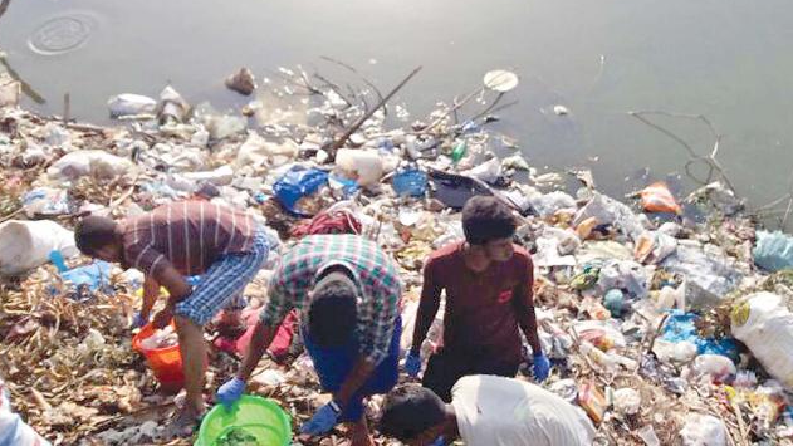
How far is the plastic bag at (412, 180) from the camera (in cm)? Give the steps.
Edge pixels: (391, 182), (428, 182)
True size ≈ 27.3 cm
Size in the image = 428 - 391 = 37 px
Focal length ≈ 730 px
Depth = focal length * true size / size in the image = 730 * 27.3 / 37 = 538.6 cm
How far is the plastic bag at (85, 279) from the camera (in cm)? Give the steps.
Edge pixels: (60, 278), (112, 269)
True size ≈ 26.5 cm
Size in the image = sqrt((112 - 60)^2 + (278 - 269)^2) = 53 px
Depth = focal length * true size / size in the image = 730 * 26.5 / 53 = 365.0 cm
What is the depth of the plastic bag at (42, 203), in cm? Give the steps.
Edge pixels: (21, 203), (70, 202)
True size ≈ 29.2 cm
Size in the image = sqrt((70 - 21)^2 + (203 - 202)^2) = 49 px
Depth = focal length * true size / size in the image = 730 * 29.2 / 49 = 435.0 cm
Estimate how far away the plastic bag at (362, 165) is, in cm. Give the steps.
Edge pixels: (334, 166), (385, 166)
True size ≈ 37.6 cm
Size in the image = 385 - 334 = 51 px
Depth = focal length * true size / size in the image = 730 * 37.6 / 51 = 538.2 cm
